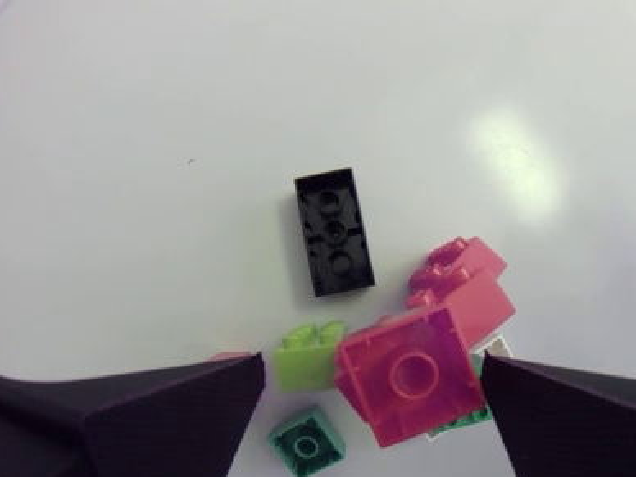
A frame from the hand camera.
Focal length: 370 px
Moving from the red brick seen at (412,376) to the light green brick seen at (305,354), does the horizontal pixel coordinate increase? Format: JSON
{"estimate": "no"}
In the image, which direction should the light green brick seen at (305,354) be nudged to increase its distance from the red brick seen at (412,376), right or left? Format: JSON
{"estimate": "left"}
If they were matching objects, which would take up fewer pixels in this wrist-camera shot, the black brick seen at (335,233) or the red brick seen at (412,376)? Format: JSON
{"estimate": "the black brick"}
